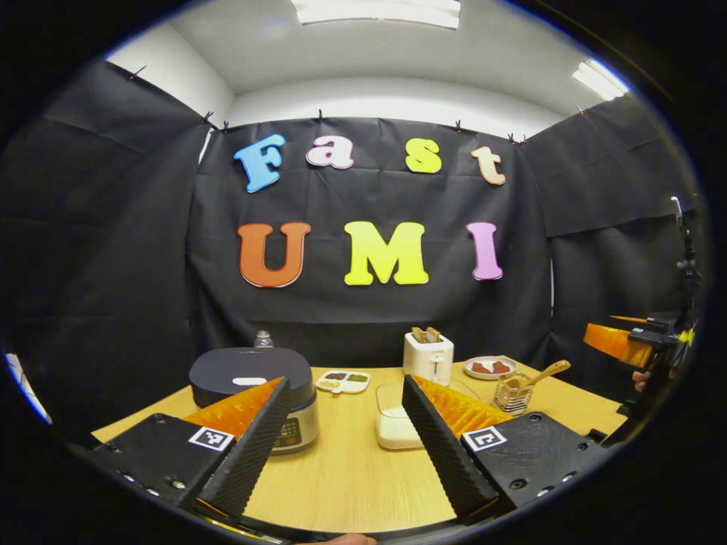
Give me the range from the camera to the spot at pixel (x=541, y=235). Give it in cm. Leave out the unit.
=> 91.0
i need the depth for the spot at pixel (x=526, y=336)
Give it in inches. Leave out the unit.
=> 33.5
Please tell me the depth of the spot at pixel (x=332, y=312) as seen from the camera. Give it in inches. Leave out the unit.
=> 36.3
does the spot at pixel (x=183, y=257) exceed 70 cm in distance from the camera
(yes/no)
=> Yes.
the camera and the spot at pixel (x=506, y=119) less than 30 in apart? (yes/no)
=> No.
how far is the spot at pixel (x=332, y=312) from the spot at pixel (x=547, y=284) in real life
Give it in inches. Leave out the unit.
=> 38.2
